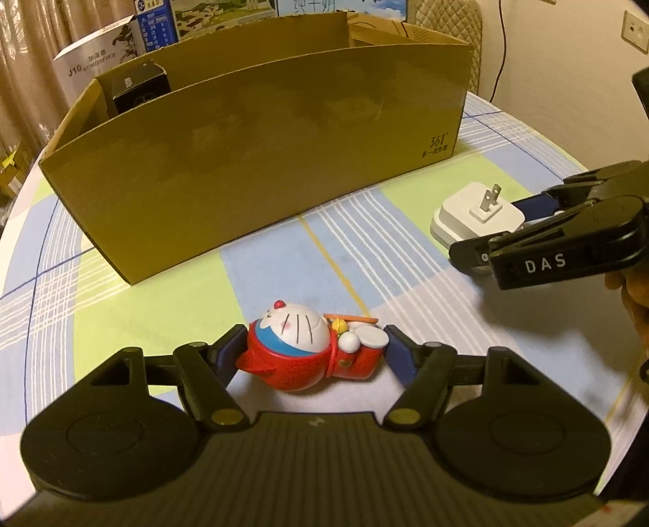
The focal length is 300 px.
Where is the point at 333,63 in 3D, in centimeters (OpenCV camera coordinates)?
(1.0, -11.9, 15.8)

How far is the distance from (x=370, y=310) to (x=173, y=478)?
0.527 ft

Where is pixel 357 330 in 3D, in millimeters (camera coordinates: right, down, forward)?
(19, 34, 136)

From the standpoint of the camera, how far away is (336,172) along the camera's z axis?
230 mm

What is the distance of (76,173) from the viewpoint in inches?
5.07

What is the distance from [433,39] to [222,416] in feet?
1.057

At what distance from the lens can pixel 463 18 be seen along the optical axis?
0.609 meters

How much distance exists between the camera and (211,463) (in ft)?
0.147

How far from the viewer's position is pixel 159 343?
0.179 m

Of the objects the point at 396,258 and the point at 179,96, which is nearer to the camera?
the point at 179,96

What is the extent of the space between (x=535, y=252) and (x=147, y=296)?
0.246 m

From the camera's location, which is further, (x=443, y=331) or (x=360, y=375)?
(x=443, y=331)

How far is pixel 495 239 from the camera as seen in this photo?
149 mm

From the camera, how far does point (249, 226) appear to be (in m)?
0.229

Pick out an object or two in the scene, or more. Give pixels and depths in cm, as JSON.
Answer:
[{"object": "open cardboard box", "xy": [264, 154], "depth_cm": 18.8}, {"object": "adapter", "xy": [466, 211], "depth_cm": 20.0}, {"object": "humidifier box", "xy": [101, 53], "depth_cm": 27.2}, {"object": "black carton", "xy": [140, 91], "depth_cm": 16.6}, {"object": "checked tablecloth", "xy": [162, 292], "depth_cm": 20.5}]

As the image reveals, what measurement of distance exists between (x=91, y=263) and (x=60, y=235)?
0.303 ft

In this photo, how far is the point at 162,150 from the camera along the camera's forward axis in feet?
0.494

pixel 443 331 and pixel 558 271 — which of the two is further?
pixel 443 331
